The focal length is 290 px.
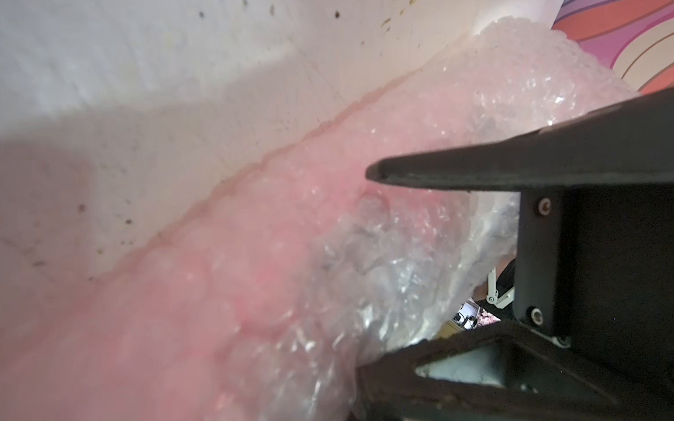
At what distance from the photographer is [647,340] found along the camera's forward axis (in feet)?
0.22

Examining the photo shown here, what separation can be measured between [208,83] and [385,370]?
0.08 meters

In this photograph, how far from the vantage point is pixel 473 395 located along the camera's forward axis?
0.07 meters

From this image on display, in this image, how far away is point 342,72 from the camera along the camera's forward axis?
107 millimetres

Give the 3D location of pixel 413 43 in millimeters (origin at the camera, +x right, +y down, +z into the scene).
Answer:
(35, -72, 134)

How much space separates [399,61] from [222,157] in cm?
9.0

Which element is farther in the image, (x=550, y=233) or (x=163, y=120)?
(x=550, y=233)

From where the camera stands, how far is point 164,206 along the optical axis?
0.258 feet

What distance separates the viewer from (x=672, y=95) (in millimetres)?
55

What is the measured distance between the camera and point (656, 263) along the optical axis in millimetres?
67

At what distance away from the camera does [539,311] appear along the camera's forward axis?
0.10 meters

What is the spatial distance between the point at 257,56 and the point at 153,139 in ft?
0.10

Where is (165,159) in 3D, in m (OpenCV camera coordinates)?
(-0.039, -0.011, 0.073)

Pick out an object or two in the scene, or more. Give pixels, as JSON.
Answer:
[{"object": "bubble wrap", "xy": [401, 282]}]

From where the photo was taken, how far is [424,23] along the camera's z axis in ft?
0.44

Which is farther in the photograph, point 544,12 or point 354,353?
point 544,12

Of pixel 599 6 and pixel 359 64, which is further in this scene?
pixel 599 6
